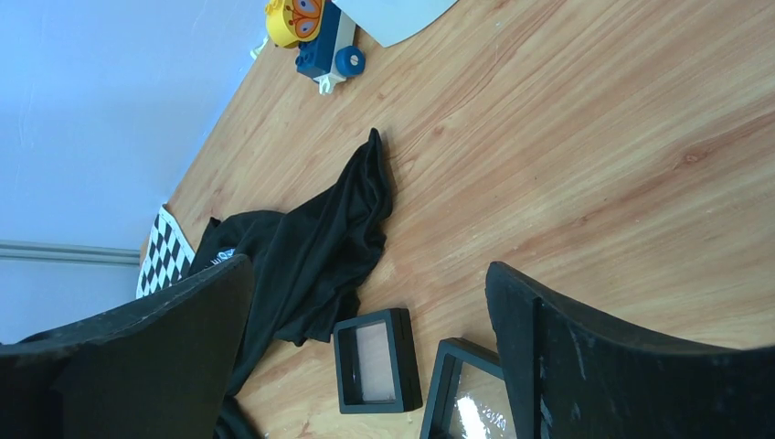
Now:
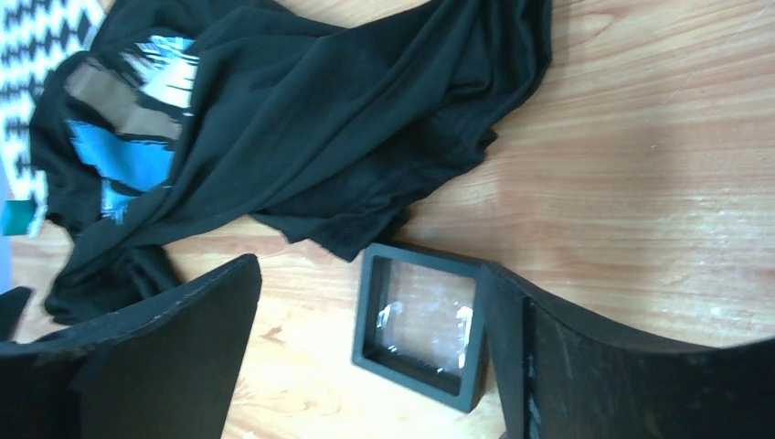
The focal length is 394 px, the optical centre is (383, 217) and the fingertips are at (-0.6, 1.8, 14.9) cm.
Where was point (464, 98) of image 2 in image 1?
[360, 223]
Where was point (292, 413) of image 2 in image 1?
out of view
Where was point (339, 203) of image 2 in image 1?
[314, 305]
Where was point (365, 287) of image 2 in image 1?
[337, 354]
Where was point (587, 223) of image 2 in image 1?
[436, 264]
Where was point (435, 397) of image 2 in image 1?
[386, 411]
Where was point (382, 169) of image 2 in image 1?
[330, 276]
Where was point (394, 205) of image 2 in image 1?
[338, 293]
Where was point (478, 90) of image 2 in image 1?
[366, 216]
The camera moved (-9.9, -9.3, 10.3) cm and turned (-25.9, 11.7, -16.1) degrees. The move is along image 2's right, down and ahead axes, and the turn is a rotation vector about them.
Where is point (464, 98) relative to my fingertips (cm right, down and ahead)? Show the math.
In image 1: (360, 223)
Lens distortion: small
Without the rotation = (360, 223) rotated by (25.9, -11.7, 16.1) degrees = (297, 11)
Shift in x = 297 - 464 = -167 px
Pixels from centre = 297 - 383 = -86 px
Depth = (focal length * move right - pixels from centre * move ahead) / shift = (394 * (-9.9) - (-86) * 10.3) / (-167) = (-3900.6 - (-885.8)) / (-167) = -3014.8 / (-167) = 18.1 cm
Right of the camera = (x - centre x) * depth / focal length = (464 - 383) * 18.1 / 394 = 3.7 cm
Down from the camera = (y - centre y) * depth / focal length = (98 - 217) * 18.1 / 394 = -5.5 cm
Offset = (right, down, depth) - fingertips = (3.7, -5.5, 18.1) - (-0.6, 1.8, 14.9) = (4.3, -7.3, 3.2) cm
Between the fingers? no
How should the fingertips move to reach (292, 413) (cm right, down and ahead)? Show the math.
In image 1: out of view, so can't triangulate
Estimated depth: about 26.7 cm
Right of the camera = (x - centre x) * depth / focal length = (292 - 383) * 26.7 / 394 = -6.2 cm
Down from the camera = (y - centre y) * depth / focal length = (413 - 217) * 26.7 / 394 = 13.3 cm
Offset = (right, down, depth) - fingertips = (-6.2, 13.3, 26.7) - (-0.6, 1.8, 14.9) = (-5.6, 11.5, 11.8) cm
Between the fingers? no
